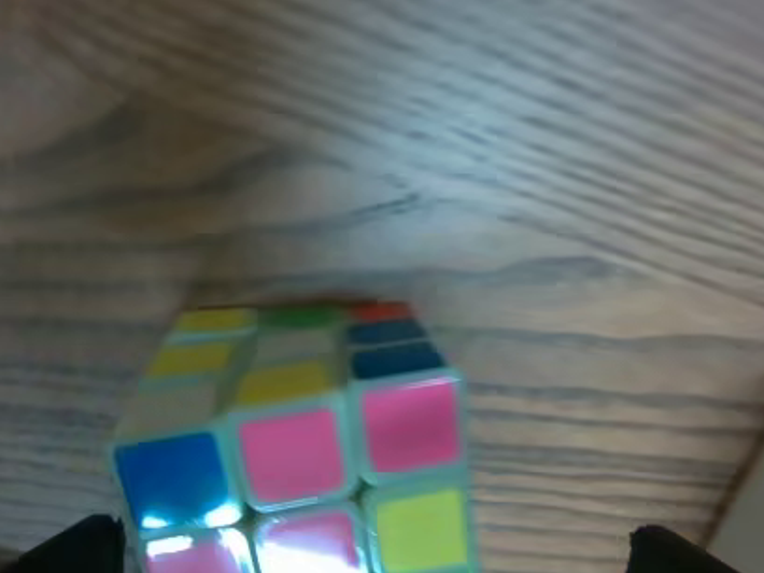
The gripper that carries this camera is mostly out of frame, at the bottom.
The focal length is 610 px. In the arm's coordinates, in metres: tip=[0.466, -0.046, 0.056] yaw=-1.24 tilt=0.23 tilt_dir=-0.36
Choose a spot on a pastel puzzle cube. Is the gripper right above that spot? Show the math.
Pastel puzzle cube: at (292, 450)
Spot straight below the gripper: (366, 517)
Error right in the picture ≈ -0.013 m
Error up in the picture ≈ 0.013 m
Picture right, in the arm's axes = (cos(yaw), sin(yaw)) = (cos(-1.24), sin(-1.24)) = (0.325, -0.946)
Picture up, in the arm's axes = (-sin(yaw), cos(yaw)) = (0.946, 0.325)
Move = error right × picture right + error up × picture up = -0.013 × (0.325, -0.946) + 0.013 × (0.946, 0.325) = (0.008, 0.017) m
New position = tip + move = (0.466, -0.046) + (0.008, 0.017) = (0.474, -0.029) m
Distance to move = √(0.008² + 0.017²) = 0.019 m
Lined up (within 0.02 m)? 0.019 < 0.02, so yes
